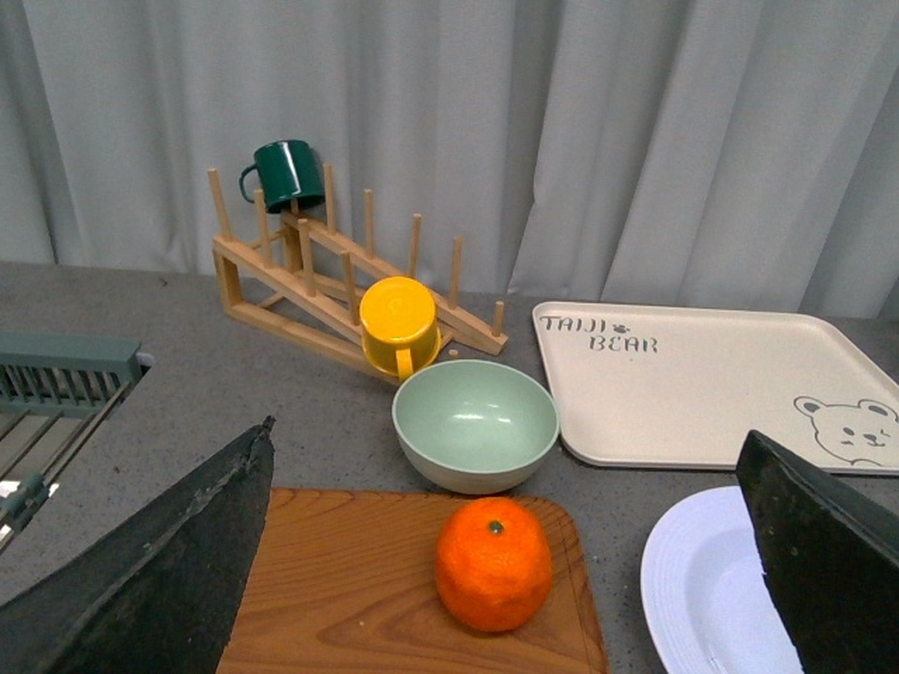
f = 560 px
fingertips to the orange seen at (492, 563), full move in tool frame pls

right: 15 millimetres / down: 202 millimetres / forward: 136 millimetres

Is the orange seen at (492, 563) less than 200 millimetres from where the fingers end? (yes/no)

no

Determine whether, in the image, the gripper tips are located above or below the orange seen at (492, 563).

above

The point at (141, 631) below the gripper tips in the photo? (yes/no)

yes

